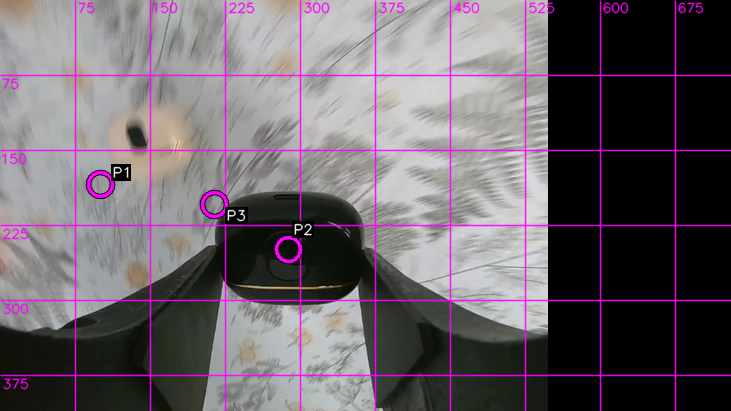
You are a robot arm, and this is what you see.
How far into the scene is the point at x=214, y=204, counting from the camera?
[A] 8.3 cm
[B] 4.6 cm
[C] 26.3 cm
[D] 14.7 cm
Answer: [C] 26.3 cm
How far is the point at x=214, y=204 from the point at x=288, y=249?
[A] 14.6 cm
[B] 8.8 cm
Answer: [A] 14.6 cm
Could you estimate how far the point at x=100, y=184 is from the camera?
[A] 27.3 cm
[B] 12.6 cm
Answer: [A] 27.3 cm
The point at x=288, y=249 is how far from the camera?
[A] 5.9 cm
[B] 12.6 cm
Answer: [B] 12.6 cm
